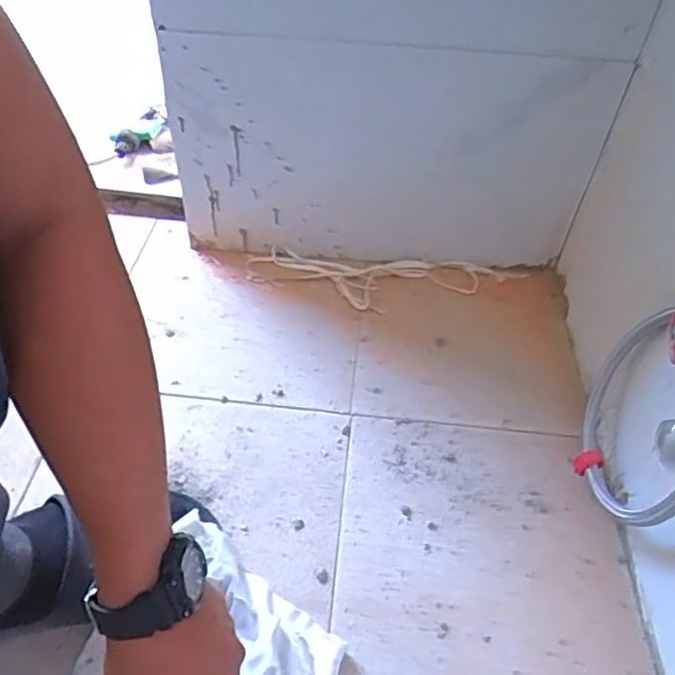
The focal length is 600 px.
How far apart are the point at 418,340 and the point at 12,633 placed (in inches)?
19.62

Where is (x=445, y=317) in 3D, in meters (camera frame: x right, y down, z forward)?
(0.138, -0.026, 0.772)

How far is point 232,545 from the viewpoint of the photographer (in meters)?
0.54

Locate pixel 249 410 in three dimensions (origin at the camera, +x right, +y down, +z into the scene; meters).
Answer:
(-0.096, 0.079, 0.657)

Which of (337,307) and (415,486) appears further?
(337,307)

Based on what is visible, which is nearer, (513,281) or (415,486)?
(415,486)

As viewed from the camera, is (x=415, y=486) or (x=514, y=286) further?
(x=514, y=286)

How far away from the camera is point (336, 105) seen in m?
0.67

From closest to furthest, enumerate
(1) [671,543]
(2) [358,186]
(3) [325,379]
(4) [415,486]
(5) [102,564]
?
(5) [102,564], (1) [671,543], (4) [415,486], (3) [325,379], (2) [358,186]

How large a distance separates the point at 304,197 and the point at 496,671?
1.845ft

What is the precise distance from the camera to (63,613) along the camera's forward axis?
0.47 m

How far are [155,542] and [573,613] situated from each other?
0.37 meters

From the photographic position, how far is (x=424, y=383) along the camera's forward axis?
69.0 centimetres

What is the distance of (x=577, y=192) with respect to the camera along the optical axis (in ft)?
2.47

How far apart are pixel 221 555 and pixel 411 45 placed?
1.667ft

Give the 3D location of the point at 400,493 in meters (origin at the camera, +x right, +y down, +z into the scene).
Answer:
(0.062, 0.154, 0.595)

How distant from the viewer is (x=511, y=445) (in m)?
0.65

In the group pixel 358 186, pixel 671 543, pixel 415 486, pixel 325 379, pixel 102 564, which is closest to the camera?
pixel 102 564

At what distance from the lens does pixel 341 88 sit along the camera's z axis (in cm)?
64.6

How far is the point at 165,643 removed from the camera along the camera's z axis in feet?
1.22

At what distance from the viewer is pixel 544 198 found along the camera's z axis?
2.525 ft

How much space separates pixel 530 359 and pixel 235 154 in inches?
17.32

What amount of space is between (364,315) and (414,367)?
107 millimetres
